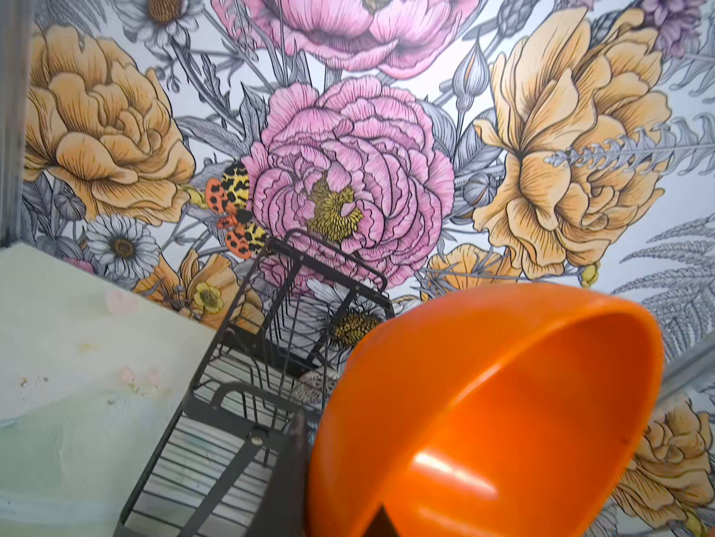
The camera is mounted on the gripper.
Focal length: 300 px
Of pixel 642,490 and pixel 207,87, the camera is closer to pixel 207,87.
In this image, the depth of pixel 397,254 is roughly 52.9 centimetres.
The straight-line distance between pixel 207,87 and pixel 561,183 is 54.0 centimetres.
